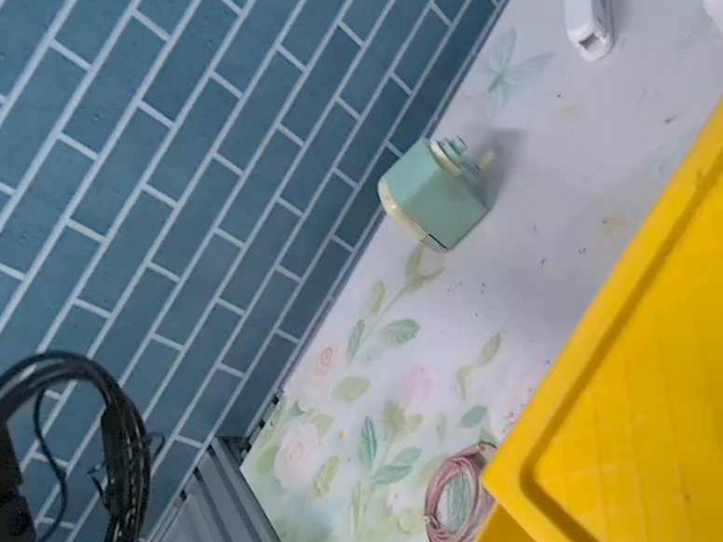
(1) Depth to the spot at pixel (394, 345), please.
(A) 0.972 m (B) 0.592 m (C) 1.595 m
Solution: B
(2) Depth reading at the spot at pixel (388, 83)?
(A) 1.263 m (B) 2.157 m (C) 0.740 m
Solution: C
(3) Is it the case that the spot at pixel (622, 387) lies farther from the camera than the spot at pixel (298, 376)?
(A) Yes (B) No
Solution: B
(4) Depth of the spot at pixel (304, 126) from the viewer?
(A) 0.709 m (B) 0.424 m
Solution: A
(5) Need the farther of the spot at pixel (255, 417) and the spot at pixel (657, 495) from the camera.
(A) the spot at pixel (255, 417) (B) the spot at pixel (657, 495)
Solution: A
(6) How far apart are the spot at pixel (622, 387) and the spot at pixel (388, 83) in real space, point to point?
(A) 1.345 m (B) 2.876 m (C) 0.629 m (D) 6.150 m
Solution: C
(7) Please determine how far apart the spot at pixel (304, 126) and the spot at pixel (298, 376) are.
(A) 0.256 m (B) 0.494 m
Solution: A
